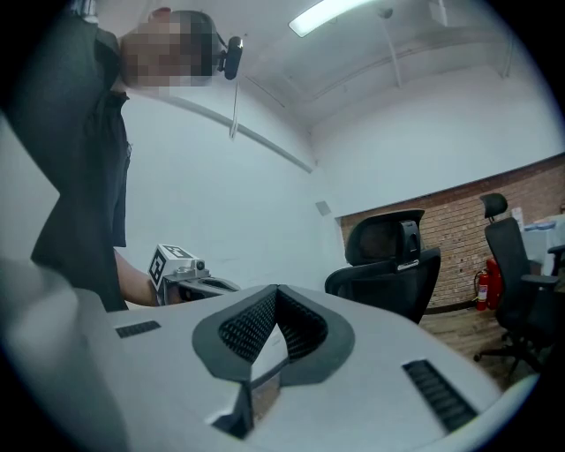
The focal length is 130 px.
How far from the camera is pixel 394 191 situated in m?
1.344

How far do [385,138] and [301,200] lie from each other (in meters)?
1.505

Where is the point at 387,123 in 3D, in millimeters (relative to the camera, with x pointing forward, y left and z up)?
(1321, -1508, 1408)

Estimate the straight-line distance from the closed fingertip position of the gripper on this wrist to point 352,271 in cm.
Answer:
38.7

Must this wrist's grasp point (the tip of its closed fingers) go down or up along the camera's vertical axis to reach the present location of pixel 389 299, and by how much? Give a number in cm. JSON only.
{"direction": "down", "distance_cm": 23.0}

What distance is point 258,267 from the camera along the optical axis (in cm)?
100.0

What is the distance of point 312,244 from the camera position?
1582 millimetres

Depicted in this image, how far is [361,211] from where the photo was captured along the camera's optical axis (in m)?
1.616

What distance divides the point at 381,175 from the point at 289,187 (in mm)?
1239

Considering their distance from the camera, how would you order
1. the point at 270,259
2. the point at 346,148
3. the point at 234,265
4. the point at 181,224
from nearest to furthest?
the point at 181,224 → the point at 234,265 → the point at 270,259 → the point at 346,148

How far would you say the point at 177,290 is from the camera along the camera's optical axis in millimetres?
162

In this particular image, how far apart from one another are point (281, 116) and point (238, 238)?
183.7cm

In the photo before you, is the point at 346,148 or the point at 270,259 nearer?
the point at 270,259

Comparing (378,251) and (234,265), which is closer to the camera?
(378,251)

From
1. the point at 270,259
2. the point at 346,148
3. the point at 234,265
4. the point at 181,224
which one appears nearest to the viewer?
the point at 181,224

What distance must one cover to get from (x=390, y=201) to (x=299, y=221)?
1.178 meters

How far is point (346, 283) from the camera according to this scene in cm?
39.9

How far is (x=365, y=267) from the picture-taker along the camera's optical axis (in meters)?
0.376

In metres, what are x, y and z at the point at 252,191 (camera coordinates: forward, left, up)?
(1.104, 0.251, 0.267)

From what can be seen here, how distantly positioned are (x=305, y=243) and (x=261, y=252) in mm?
621

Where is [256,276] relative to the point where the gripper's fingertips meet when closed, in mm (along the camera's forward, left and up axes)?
(862, 185, -364)

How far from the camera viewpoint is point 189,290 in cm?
16.2

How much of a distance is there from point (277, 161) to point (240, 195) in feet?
2.276

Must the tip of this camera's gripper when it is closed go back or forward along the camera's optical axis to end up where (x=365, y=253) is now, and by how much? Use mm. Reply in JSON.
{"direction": "forward", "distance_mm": 295}

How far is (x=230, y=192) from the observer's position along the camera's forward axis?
96.0cm

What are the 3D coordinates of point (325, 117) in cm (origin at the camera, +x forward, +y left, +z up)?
(195.6, -78.0, 186.5)

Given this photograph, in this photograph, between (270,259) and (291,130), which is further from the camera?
(291,130)
